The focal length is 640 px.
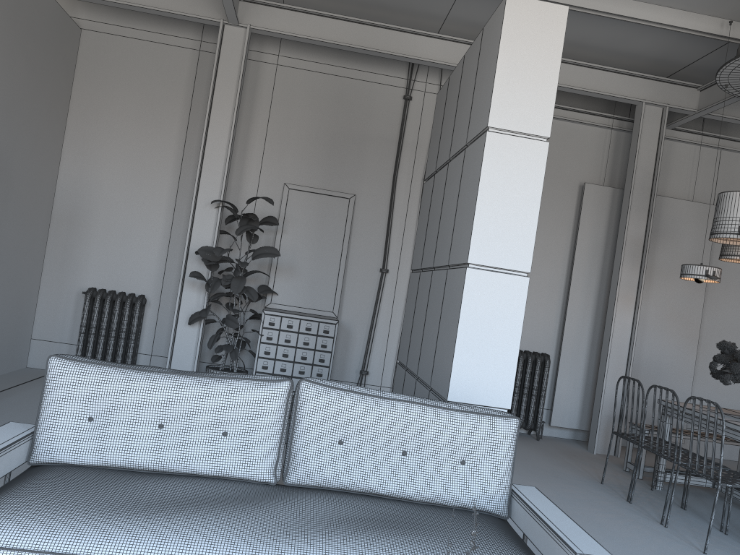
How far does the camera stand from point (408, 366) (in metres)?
5.18

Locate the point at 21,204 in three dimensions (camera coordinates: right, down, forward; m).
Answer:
(-3.41, -0.72, 6.26)

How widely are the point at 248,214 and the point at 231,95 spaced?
1274 millimetres

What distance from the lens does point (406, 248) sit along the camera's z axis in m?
7.41

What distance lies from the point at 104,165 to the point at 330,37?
285cm

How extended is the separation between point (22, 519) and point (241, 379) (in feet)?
3.10

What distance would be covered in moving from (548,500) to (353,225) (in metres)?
4.95

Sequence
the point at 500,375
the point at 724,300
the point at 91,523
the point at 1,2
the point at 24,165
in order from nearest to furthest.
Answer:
1. the point at 91,523
2. the point at 500,375
3. the point at 1,2
4. the point at 24,165
5. the point at 724,300

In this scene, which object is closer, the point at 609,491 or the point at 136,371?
the point at 136,371

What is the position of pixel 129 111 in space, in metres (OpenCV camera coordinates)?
(-2.67, -1.84, 7.11)

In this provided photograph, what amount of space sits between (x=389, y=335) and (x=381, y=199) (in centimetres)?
158

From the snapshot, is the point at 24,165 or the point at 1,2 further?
the point at 24,165

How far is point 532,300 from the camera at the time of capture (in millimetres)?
7554

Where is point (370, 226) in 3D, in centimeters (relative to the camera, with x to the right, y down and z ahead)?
(0, -59, 737)

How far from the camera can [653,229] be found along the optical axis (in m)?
7.53

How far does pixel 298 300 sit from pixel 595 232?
3527 mm

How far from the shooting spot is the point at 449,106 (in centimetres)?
512

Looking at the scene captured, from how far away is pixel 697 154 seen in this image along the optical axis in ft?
25.5

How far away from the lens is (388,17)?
6919mm

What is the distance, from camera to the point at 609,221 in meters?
7.48

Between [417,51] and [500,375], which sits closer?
[500,375]

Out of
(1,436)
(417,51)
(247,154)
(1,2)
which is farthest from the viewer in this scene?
(247,154)

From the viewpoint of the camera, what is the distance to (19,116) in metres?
5.97
